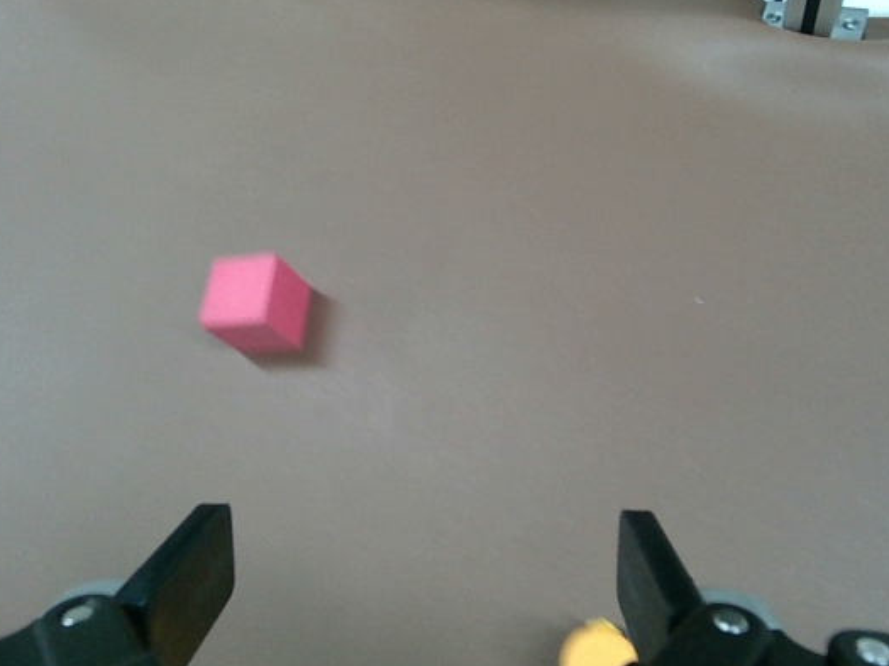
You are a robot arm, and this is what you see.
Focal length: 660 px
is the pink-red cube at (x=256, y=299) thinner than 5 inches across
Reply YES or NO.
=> YES.
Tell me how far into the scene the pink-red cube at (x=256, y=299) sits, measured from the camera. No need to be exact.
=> Approx. 51 centimeters.
